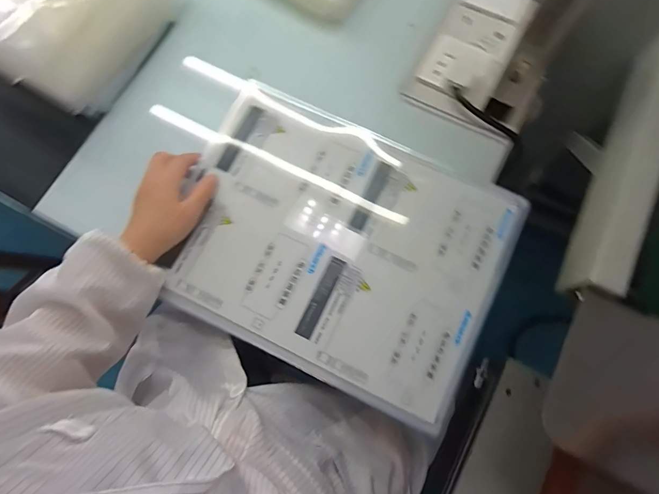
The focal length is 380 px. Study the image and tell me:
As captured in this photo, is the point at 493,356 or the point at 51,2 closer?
the point at 51,2

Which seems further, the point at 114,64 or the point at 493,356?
the point at 493,356

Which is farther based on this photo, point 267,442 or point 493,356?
point 493,356

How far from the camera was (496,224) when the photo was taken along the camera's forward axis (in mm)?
446

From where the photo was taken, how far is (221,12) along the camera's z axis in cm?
67.4

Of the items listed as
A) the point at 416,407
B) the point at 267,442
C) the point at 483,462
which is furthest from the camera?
the point at 483,462

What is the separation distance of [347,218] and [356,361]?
0.16 meters

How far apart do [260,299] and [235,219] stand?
102 millimetres

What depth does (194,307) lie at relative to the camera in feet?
1.42

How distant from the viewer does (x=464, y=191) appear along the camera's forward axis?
1.506 feet

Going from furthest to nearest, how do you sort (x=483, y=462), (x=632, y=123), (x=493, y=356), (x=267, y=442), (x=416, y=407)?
(x=493, y=356)
(x=483, y=462)
(x=632, y=123)
(x=416, y=407)
(x=267, y=442)

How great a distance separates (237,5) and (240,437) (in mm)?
695

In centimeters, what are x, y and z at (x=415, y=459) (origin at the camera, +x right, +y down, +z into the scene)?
(11.9, 29.1, 51.5)

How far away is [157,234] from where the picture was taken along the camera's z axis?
1.382ft

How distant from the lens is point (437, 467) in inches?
30.28

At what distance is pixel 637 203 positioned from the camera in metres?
0.44

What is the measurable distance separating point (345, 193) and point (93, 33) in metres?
0.39

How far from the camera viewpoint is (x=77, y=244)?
15.23 inches

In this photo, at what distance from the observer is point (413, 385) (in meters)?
0.40

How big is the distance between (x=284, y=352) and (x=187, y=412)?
0.11 meters

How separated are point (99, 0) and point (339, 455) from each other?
2.060 ft

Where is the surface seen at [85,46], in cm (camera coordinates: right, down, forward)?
(-31.6, -26.0, 49.4)

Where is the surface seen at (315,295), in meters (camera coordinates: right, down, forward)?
(-0.015, 0.055, 0.429)
